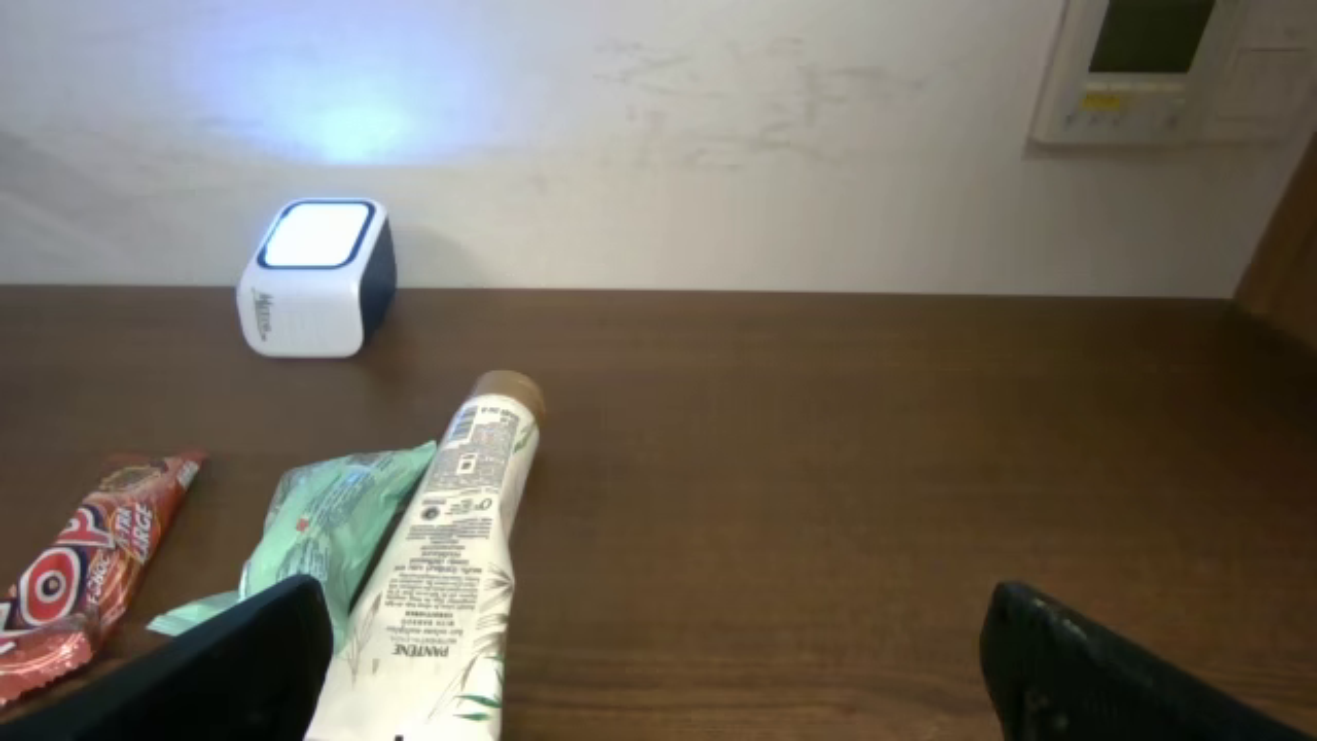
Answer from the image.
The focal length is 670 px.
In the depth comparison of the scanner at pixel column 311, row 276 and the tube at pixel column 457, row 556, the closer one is the tube.
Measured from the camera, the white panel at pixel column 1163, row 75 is 542 mm away.
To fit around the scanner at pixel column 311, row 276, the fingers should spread 118 mm.
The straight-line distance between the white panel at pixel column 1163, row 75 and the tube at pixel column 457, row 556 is 649 mm.
